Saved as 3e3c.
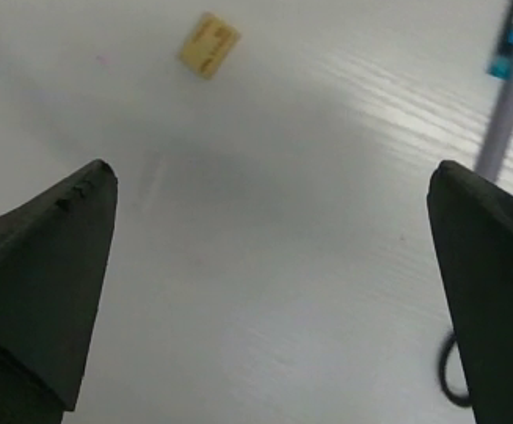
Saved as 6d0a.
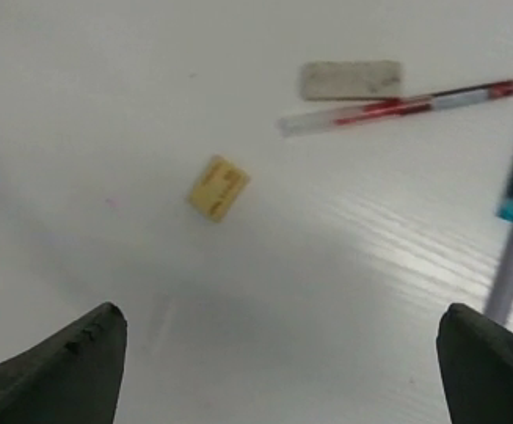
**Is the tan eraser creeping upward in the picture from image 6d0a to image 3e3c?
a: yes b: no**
a

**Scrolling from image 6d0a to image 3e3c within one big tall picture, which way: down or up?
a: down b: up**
a

